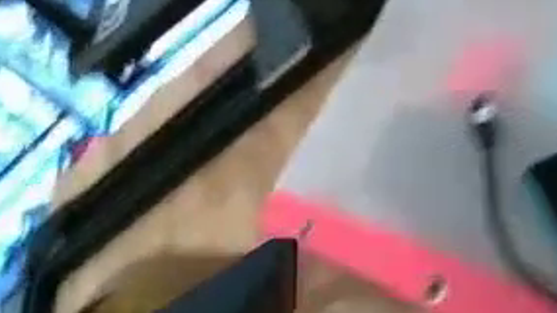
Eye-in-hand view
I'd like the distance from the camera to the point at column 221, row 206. about 20.8 inches
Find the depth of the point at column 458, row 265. about 12.0 inches
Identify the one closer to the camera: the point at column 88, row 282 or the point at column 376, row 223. the point at column 376, row 223
